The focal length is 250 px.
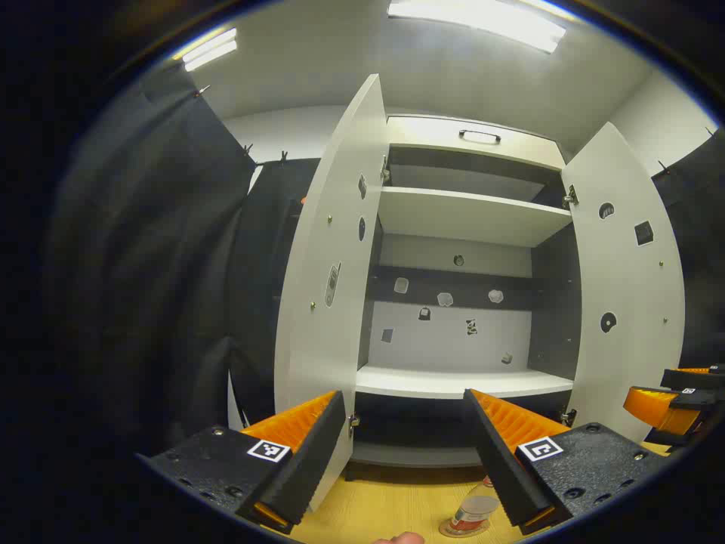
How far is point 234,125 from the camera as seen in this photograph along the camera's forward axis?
155.4 centimetres

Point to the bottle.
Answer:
[475, 511]

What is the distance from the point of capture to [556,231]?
47.4 cm

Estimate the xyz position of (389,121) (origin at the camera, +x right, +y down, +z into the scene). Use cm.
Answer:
(5.3, -47.6, 54.9)

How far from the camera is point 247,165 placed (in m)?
1.031

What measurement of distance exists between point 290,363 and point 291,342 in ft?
0.066

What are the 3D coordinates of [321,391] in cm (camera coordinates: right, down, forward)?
(-5.1, 14.9, 23.6)

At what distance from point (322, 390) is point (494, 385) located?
385 millimetres

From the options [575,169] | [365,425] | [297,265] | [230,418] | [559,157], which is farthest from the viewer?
[230,418]

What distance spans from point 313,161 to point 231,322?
935mm

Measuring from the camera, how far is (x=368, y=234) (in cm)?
41.5

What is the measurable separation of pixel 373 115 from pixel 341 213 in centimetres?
24.0

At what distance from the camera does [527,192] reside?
56.4 centimetres

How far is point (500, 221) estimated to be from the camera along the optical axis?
0.517 meters

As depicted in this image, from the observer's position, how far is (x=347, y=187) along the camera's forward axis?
28.0 centimetres

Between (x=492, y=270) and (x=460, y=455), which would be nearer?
(x=460, y=455)

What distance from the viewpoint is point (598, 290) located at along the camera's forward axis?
29.4cm

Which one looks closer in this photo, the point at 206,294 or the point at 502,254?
the point at 502,254
